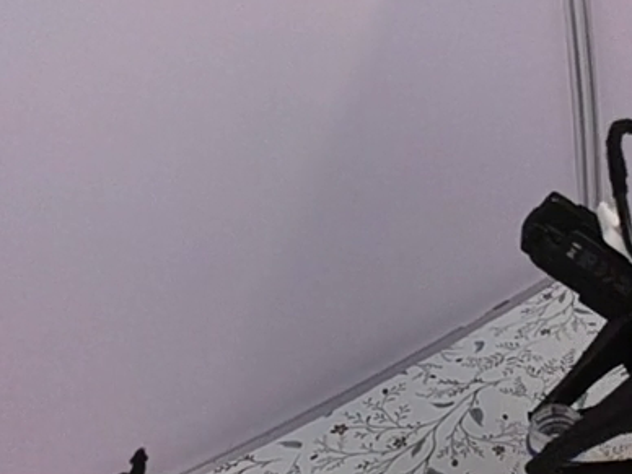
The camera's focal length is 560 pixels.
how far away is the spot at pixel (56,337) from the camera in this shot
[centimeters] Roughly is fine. Its depth is about 51 centimeters.
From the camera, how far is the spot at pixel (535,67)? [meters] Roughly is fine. Its depth is about 0.73 meters.
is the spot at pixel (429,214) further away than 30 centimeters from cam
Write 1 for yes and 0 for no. 1
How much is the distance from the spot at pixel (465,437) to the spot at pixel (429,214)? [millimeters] About 281 millimeters apart.
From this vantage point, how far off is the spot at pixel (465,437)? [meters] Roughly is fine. I'd estimate 0.55 meters.
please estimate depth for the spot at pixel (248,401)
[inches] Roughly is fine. Roughly 25 inches from the viewpoint.
